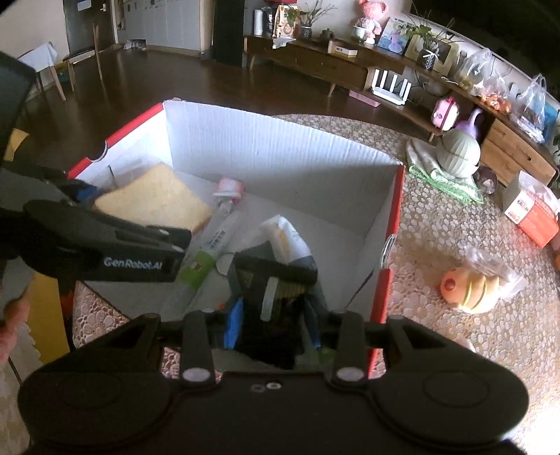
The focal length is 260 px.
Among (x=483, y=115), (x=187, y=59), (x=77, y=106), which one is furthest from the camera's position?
(x=187, y=59)

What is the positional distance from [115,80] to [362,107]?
248.9 cm

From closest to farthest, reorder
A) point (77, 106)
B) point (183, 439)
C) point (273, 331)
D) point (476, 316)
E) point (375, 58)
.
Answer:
1. point (183, 439)
2. point (273, 331)
3. point (476, 316)
4. point (375, 58)
5. point (77, 106)

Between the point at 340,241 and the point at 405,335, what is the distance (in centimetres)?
22.1

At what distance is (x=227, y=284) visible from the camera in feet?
0.813

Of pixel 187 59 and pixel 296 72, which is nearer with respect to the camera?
pixel 296 72

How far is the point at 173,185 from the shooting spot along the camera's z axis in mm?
204

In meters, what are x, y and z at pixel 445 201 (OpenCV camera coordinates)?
(0.281, -0.063, 0.363)

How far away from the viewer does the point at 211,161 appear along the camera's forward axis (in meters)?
0.309

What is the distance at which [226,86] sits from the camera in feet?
5.844

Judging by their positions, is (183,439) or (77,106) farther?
(77,106)

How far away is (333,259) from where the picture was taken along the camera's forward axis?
27.6cm

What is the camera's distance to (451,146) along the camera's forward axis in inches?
14.10

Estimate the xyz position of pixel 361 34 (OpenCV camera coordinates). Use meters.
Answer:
(0.599, -1.428, 1.334)

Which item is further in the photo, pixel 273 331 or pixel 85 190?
pixel 85 190

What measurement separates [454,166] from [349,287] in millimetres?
321

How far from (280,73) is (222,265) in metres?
2.295

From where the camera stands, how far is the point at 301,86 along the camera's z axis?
1824 mm

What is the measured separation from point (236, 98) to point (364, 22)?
1.110 metres

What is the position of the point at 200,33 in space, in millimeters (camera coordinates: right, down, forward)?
(-798, -2192, 2059)

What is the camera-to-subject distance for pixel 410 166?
15.56 inches

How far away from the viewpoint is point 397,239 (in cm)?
30.2

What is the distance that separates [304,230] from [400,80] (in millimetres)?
1730
